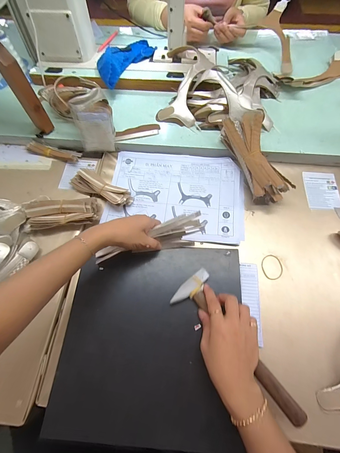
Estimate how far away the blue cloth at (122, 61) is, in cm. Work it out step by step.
Edges: (100, 78), (146, 40)
True size ≈ 16.6 cm
Apparent size = √((146 - 100)² + (78 - 40)²) = 60 px
Focal length ≈ 230 px
Distance = focal length × true size / apparent size = 230 × 16.6 / 60 = 63.6 cm
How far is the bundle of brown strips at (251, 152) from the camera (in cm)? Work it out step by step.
Edges: (241, 117), (278, 201)
True size ≈ 19.8 cm
Apparent size = √((278 - 241)² + (201 - 117)²) = 92 px
Distance = focal length × true size / apparent size = 230 × 19.8 / 92 = 49.5 cm
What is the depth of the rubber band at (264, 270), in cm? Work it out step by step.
Edges: (271, 254), (271, 280)
True size ≈ 5.2 cm
Apparent size = 280 - 254 = 26 px
Distance = focal length × true size / apparent size = 230 × 5.2 / 26 = 46.0 cm
